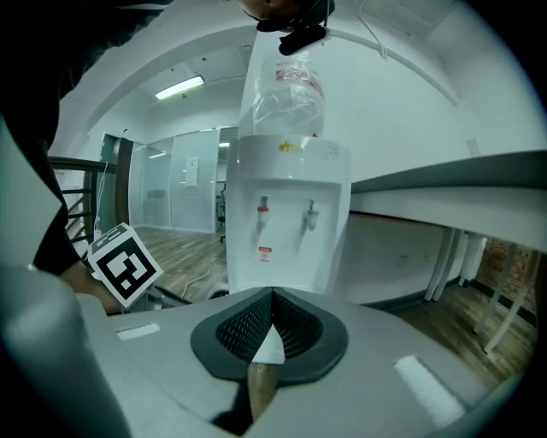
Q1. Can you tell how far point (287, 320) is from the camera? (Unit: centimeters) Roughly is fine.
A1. about 8 centimeters

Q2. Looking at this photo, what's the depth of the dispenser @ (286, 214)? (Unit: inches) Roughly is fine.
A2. about 12 inches

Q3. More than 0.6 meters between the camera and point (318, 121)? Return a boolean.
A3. false

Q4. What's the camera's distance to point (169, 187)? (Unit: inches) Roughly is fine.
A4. about 103 inches

